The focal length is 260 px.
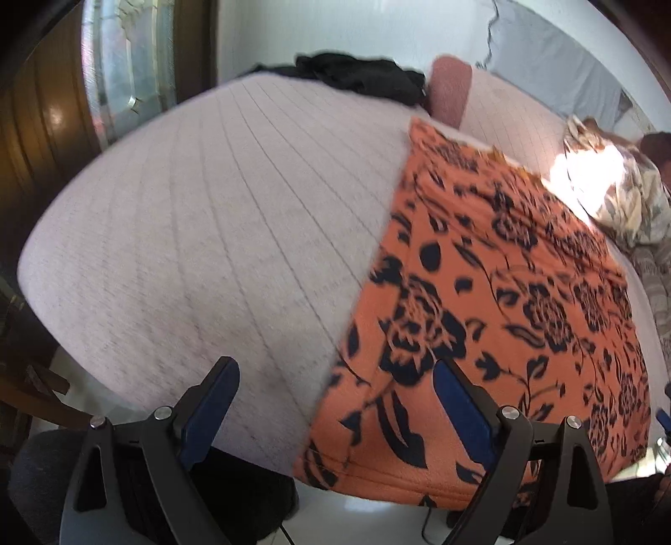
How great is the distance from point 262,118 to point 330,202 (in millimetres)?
242

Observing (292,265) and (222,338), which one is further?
(292,265)

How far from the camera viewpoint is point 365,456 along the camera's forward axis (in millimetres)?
102

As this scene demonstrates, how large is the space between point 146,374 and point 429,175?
283 millimetres

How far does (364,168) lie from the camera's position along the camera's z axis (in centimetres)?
25.2

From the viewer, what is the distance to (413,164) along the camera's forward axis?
0.25 meters

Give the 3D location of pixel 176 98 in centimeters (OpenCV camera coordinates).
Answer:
(-58.0, -69.8, 62.4)

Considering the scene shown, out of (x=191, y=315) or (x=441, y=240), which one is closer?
(x=191, y=315)

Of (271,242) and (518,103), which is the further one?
(518,103)

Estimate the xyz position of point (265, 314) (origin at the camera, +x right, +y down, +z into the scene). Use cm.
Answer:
(-3.9, 1.5, 14.2)

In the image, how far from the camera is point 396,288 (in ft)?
0.50

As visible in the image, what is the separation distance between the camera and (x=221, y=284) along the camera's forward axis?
14.8 centimetres

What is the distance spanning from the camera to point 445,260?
173mm

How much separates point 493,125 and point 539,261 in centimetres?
54.0

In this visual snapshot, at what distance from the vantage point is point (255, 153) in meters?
0.24

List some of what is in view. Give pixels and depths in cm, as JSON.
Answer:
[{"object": "quilted bed", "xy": [201, 235], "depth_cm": 16.7}, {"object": "pinkish bolster", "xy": [451, 90], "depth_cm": 47.8}, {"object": "orange floral garment", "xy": [495, 319], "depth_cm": 15.4}, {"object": "dark crumpled cloth", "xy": [361, 76], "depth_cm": 43.1}]

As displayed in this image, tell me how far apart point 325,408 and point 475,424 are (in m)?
0.07

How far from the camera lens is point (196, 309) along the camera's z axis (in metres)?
0.14
